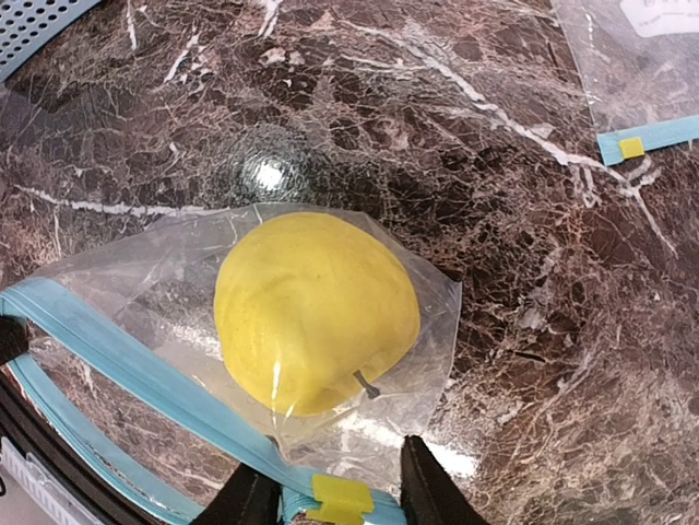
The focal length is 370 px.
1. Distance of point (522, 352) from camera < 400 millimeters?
yep
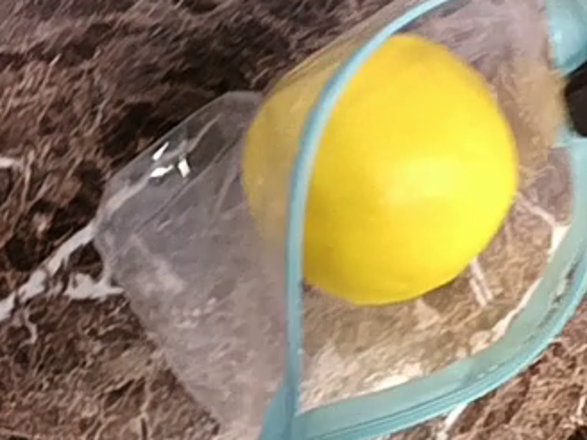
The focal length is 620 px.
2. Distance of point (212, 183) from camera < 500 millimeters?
yep
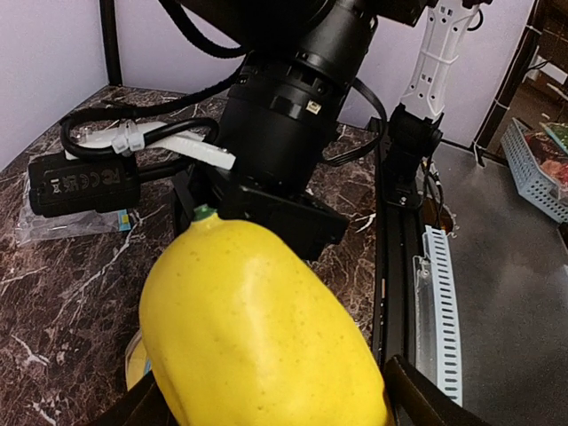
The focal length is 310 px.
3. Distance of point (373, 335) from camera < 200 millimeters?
nope
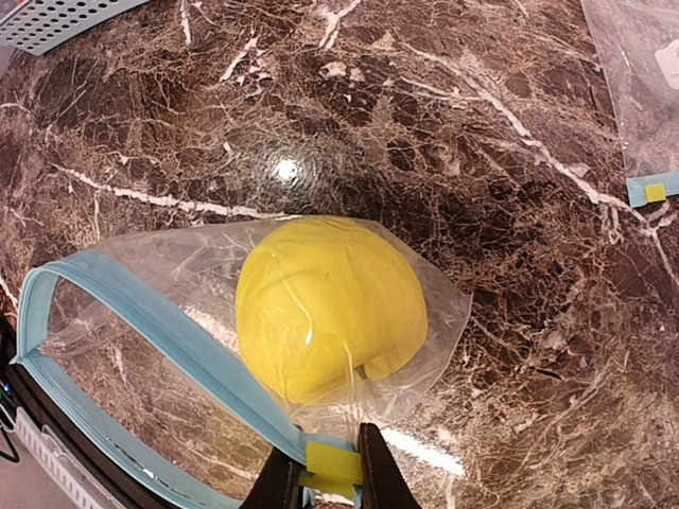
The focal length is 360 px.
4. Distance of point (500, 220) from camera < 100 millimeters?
nope
